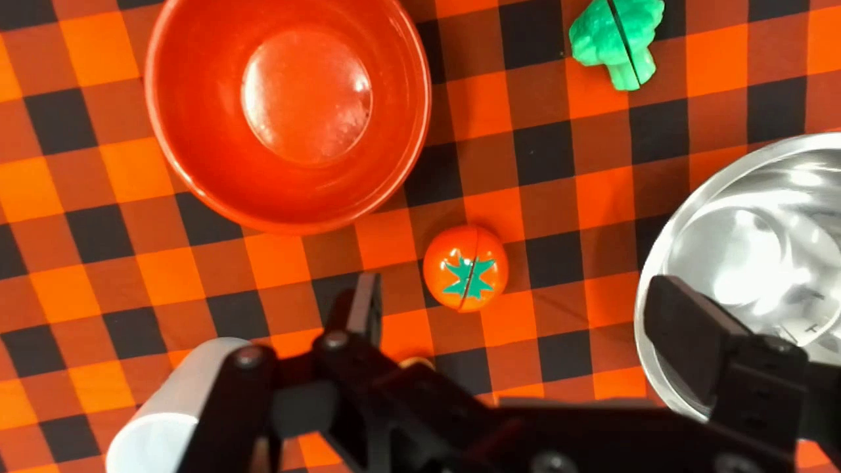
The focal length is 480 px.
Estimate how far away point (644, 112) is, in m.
0.331
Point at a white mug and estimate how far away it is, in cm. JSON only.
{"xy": [178, 391], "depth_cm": 30.6}
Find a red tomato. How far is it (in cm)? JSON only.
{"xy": [466, 269], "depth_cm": 31.5}
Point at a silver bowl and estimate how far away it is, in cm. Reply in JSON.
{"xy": [729, 252], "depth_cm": 35.4}
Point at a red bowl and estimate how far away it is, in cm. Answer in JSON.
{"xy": [305, 98], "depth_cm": 32.7}
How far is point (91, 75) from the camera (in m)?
0.323
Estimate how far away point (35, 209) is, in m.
0.344
